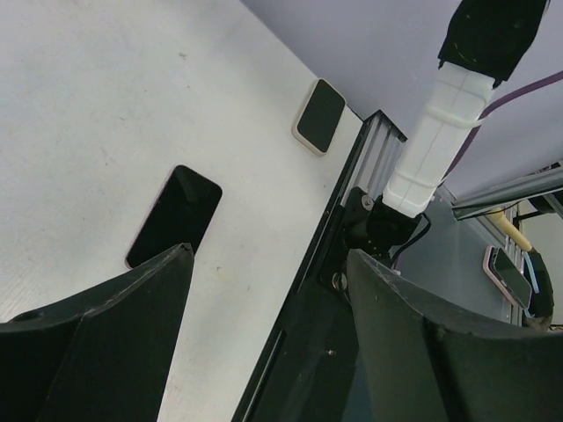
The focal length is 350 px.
Prompt: Taking depth into account, what's the distance between pixel (251, 46) and pixel (395, 16)? Report lengths in centimeters. Number only.
Response: 24.6

Prompt: the camera and pixel (181, 143) more than 19 centimetres apart?
Response: Yes

Prompt: Pick the farther one: pixel (158, 365) or pixel (395, 16).
Response: pixel (395, 16)

